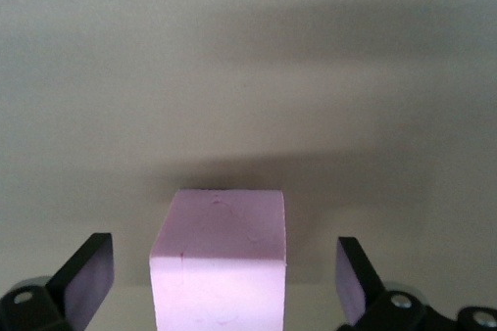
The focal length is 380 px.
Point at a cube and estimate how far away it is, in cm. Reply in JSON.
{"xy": [220, 264], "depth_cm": 17.5}
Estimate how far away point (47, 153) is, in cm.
22.4
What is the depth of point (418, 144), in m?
0.213
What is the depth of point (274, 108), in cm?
20.9
